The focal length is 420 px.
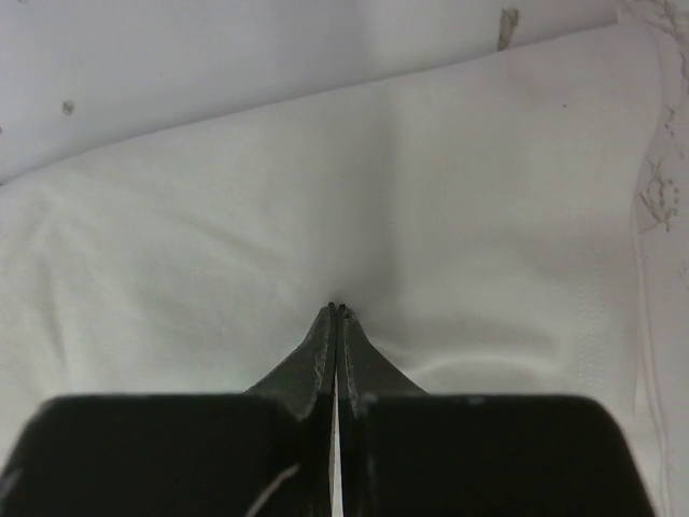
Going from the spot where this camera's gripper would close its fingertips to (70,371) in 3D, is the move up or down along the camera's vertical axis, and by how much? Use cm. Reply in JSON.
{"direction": "down", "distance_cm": 2.1}

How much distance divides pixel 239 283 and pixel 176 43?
0.080 meters

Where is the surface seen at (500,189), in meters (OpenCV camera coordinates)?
(0.051, -0.023, 0.137)

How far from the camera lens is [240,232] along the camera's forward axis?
0.467 feet

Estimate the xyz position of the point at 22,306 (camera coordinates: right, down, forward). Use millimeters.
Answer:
(-116, 17, 151)

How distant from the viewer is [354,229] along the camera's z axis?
0.141m

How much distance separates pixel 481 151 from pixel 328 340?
78 millimetres

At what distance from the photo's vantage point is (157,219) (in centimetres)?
14.2

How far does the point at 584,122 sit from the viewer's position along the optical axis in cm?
13.3

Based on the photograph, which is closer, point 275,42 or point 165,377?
point 275,42

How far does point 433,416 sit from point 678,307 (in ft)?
0.553

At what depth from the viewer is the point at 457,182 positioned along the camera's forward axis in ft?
0.449

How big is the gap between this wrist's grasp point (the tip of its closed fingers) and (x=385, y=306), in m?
0.018

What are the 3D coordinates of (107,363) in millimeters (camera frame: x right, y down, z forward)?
(-87, 38, 155)

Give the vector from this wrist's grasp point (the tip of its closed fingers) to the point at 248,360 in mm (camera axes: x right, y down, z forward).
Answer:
(-33, 16, 5)

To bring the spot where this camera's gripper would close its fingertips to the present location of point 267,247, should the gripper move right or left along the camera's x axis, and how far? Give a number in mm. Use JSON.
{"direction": "left", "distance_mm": 24}

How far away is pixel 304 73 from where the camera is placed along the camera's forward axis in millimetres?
134

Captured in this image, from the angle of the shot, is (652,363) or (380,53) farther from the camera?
(652,363)

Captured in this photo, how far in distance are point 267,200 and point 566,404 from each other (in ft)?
0.388

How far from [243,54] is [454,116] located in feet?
0.229

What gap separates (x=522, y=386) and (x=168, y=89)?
0.159 metres

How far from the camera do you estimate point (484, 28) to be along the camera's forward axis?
0.131 metres

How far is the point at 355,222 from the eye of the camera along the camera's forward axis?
14.1 centimetres

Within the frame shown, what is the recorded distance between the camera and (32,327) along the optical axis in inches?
6.01
